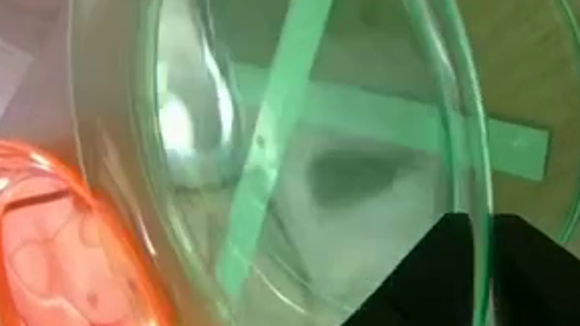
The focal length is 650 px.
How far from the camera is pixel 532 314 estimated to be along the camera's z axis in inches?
2.89

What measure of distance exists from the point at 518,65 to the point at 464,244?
0.119m

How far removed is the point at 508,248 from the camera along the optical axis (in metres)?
0.086

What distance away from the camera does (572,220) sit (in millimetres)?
189

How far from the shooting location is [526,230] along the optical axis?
0.092m

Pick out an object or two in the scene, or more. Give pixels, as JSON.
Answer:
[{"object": "green plate", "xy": [214, 145]}]

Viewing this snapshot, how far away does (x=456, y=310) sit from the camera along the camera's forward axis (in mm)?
70

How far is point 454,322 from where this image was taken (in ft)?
0.221

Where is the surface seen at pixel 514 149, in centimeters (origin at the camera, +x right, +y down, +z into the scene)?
(7.0, -0.4, 19.6)

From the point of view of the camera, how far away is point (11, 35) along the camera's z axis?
376 mm

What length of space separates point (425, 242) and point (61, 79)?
300mm

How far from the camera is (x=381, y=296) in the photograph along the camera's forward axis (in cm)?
7.4

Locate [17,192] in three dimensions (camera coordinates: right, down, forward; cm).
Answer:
(-12.0, 1.2, 32.6)
